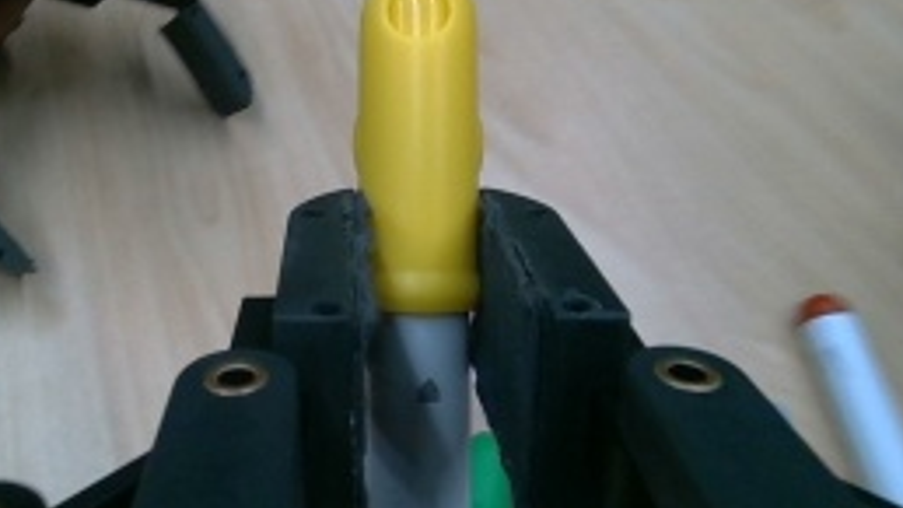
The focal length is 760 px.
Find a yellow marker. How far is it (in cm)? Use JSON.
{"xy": [421, 89], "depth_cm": 9.8}
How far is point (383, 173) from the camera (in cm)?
9.9
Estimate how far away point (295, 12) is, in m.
0.329
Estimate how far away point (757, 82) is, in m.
0.314
